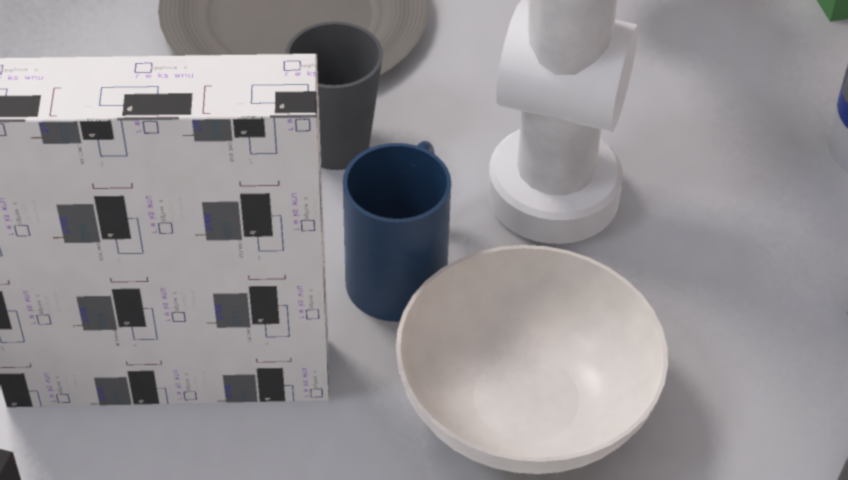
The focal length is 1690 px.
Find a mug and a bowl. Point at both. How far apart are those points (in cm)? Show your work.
Mug: at (394, 245), depth ≈ 117.7 cm
Bowl: at (531, 358), depth ≈ 121.6 cm
Gap in the image plane ≈ 12.7 cm
Depth gap = 121.6 - 117.7 = 3.9 cm
Distance = √(gap in the image plane² + depth gap²) = √(12.7² + 3.9²) = 13.3 cm
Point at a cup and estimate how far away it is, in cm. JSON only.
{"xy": [346, 102], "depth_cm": 127.4}
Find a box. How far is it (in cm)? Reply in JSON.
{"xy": [161, 231], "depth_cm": 105.1}
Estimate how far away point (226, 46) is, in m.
1.426
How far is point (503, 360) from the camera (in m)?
1.214
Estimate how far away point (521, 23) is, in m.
1.192
